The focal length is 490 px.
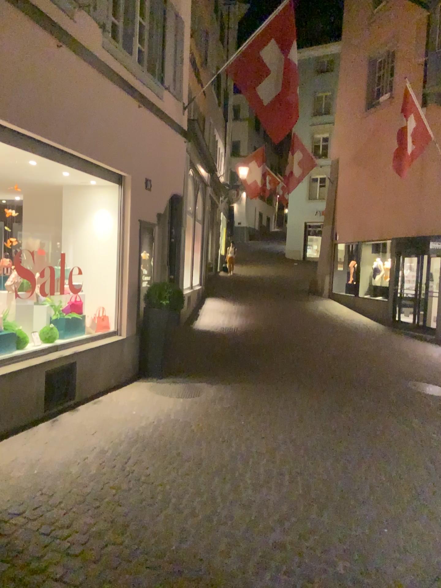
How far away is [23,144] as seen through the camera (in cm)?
429

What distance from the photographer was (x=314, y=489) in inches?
156

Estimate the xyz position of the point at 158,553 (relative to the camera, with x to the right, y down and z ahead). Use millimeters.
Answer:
(-348, 1514, 2783)

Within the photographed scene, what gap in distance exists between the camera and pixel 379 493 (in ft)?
13.5

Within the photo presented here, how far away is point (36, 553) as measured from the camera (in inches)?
103

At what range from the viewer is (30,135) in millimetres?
4301

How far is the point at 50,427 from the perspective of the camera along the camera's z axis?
14.6 ft

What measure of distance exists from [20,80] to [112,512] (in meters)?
3.52

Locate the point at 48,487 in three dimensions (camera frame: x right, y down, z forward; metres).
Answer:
(-1.18, 1.38, 3.38)

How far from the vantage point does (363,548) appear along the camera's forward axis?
3.22 m

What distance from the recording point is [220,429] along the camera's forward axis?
500cm

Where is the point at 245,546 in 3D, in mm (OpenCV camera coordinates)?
(160, 1585, 2992)

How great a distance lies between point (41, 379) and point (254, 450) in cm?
214

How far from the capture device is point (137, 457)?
162 inches

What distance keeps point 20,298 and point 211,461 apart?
2365 millimetres
